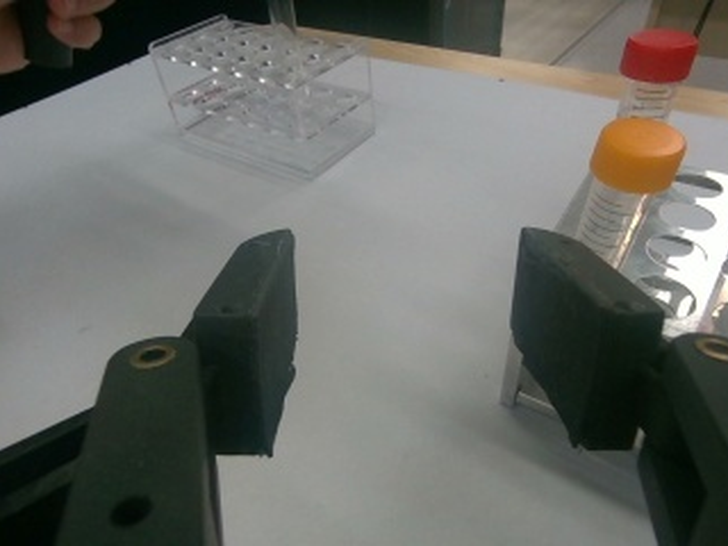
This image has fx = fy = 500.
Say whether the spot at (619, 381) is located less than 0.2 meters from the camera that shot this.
yes
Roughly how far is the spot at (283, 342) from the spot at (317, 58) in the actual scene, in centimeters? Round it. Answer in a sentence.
Between the spot at (283, 342) and the spot at (317, 58), the distance is 30 centimeters.
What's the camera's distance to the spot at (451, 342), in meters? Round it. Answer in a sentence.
In camera coordinates, the spot at (451, 342) has a depth of 0.24 meters.
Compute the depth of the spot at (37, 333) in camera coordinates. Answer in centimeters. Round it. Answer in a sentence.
Measured from the camera, the spot at (37, 333) is 27 centimeters away.
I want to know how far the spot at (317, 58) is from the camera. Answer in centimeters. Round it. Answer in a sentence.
The z-distance from the camera to the spot at (317, 58) is 35 centimeters.
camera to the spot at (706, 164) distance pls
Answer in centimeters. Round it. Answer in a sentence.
The z-distance from the camera to the spot at (706, 164) is 33 centimeters.
